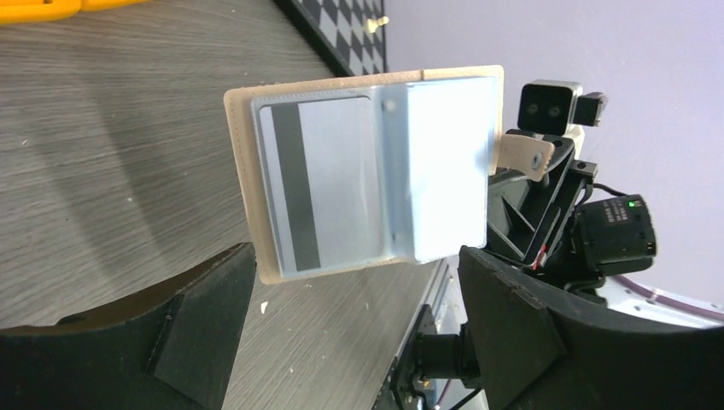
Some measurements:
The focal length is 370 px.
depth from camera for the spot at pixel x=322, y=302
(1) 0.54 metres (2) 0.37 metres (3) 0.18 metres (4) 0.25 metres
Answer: (2) 0.37 metres
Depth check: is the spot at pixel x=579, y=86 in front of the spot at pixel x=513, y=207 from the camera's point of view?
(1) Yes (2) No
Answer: (2) No
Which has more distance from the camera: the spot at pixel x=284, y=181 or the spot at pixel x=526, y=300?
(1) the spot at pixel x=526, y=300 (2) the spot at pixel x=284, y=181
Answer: (2) the spot at pixel x=284, y=181
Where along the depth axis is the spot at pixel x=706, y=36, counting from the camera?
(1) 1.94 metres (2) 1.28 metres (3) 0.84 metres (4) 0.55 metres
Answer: (4) 0.55 metres
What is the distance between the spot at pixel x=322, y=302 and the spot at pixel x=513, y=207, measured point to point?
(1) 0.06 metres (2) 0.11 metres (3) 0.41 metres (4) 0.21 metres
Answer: (4) 0.21 metres
